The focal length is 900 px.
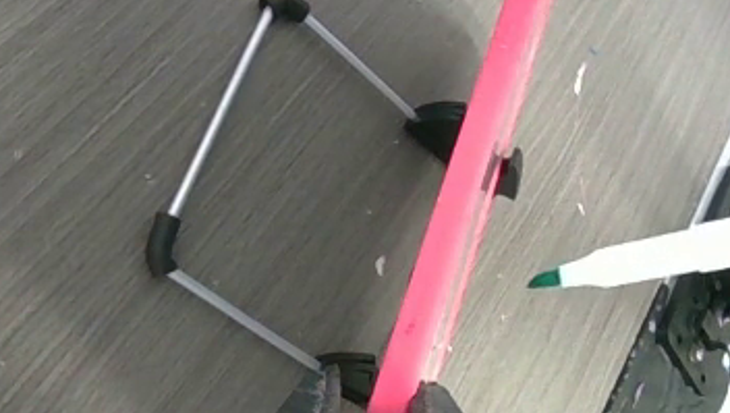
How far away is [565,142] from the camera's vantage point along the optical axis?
581 mm

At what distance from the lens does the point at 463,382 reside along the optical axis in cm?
47.8

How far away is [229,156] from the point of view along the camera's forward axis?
1.320ft

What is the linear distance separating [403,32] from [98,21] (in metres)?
0.178

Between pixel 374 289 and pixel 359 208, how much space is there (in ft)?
0.134

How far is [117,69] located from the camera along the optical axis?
374 mm

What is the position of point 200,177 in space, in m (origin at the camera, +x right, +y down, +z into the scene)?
(-0.071, -0.012, 0.390)

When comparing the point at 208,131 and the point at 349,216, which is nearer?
the point at 208,131

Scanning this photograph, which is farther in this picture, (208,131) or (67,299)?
(208,131)

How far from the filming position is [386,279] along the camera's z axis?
453 millimetres

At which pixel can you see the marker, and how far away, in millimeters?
(728,243), 179 millimeters

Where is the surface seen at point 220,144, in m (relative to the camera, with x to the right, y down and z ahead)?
(-0.063, -0.027, 0.400)

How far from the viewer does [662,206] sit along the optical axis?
65.6 cm

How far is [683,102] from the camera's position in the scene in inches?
27.52

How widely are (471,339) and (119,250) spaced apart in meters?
0.210

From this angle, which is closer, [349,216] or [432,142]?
[349,216]

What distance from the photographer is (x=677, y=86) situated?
2.284 feet

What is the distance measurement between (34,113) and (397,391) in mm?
256

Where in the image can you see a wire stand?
(225,106)
